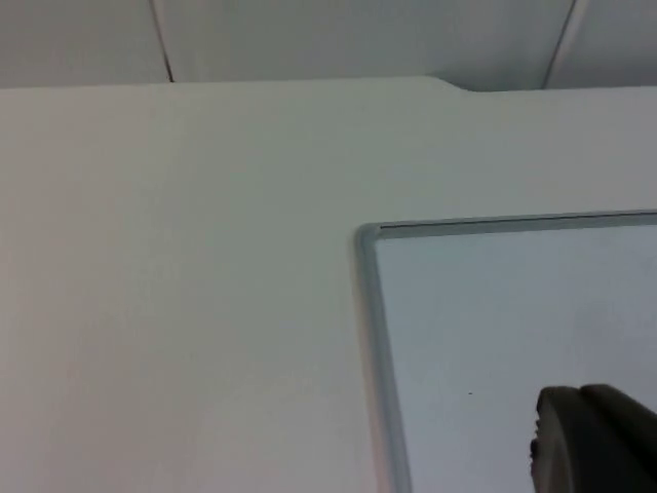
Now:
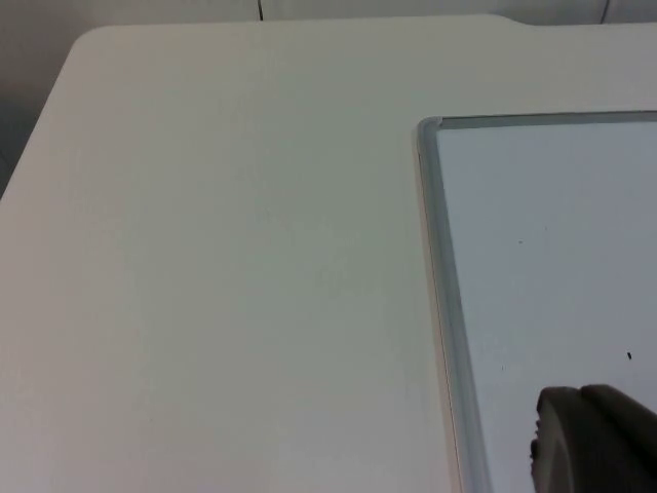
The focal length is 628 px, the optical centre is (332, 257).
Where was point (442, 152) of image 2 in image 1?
[380, 268]
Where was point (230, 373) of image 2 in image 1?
out of view
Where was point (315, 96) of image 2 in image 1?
[237, 190]
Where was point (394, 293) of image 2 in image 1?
[331, 469]
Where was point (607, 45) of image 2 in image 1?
[551, 120]
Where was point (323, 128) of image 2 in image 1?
[248, 236]
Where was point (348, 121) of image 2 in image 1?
[275, 226]
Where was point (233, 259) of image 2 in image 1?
[146, 429]
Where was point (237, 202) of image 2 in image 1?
[149, 346]
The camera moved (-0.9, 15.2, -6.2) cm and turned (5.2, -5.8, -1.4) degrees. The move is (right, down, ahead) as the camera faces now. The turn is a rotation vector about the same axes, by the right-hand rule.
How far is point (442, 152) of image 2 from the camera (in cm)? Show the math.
Same point in image 1: (380, 268)
Lens distortion: small
Without the rotation = (380, 268) rotated by (-5.2, 5.8, 1.4) degrees = (444, 328)
Disparity in y = 328 − 152 = 176 px
Pixels from centre = 328 − 257 = 71 px
Depth = (focal length × move down − pixels from centre × move ahead) / disparity = (628 × 15.2 − 71 × (-6.2)) / 176 = (9545.6 − (-440.2)) / 176 = 9985.8 / 176 = 56.7 cm
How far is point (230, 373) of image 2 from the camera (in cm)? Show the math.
Same point in image 1: out of view, so can't triangulate
Depth by eye ≈ 42.4 cm
